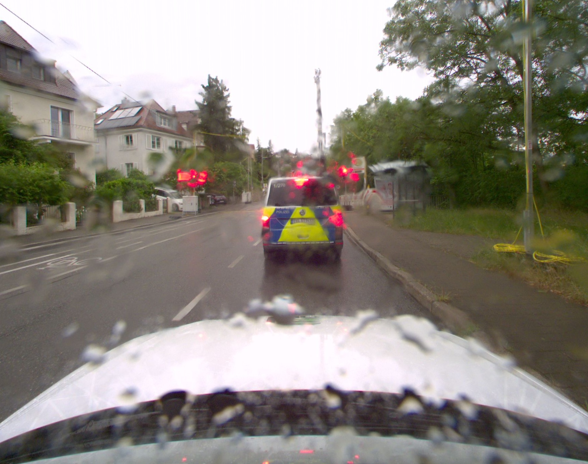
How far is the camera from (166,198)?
26784 mm

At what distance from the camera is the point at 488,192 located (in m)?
15.7

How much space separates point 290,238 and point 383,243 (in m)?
3.25

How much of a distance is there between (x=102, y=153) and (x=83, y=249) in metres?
31.4

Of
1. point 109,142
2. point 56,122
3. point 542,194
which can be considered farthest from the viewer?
point 109,142

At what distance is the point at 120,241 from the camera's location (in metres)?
10.8

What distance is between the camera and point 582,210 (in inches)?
437

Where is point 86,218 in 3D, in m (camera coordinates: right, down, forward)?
(-12.21, -0.81, 18.90)

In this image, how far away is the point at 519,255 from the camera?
5101mm

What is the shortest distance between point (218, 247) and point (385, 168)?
29.0ft

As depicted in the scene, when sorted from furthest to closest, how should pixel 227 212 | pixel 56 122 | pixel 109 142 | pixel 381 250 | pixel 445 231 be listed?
pixel 109 142 → pixel 227 212 → pixel 56 122 → pixel 445 231 → pixel 381 250

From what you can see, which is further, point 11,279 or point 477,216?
point 477,216

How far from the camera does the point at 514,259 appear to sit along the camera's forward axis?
527 centimetres

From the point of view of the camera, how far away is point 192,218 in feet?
67.2

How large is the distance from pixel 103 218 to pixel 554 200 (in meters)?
20.8

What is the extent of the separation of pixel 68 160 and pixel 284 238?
20.3 meters

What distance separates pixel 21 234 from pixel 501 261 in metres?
14.7

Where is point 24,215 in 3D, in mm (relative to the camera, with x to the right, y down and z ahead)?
(-9907, -625, 11764)

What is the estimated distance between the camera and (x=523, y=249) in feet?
17.9

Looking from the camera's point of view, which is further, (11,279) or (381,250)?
(381,250)

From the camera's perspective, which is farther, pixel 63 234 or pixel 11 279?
pixel 63 234

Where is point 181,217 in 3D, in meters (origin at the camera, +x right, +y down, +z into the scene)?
(-7.02, -0.92, 20.17)

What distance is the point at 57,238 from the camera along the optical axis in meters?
11.2
